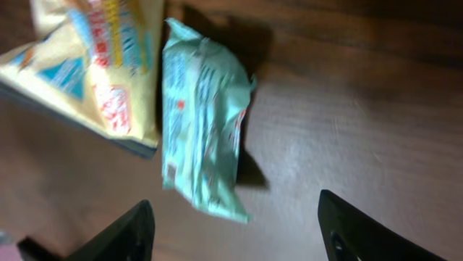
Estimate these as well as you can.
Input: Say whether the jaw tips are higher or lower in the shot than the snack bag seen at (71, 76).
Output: lower
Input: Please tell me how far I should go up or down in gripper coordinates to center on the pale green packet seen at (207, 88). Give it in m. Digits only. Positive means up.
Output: 0.039
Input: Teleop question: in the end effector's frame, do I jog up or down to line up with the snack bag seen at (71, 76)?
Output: up
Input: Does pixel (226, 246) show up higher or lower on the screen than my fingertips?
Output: lower
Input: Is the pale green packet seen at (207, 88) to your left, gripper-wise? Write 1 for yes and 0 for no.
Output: 1
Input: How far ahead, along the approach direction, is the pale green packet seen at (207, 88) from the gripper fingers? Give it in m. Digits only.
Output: 0.053
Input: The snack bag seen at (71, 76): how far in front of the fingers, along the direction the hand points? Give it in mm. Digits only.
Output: 92
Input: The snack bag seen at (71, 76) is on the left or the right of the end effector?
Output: left
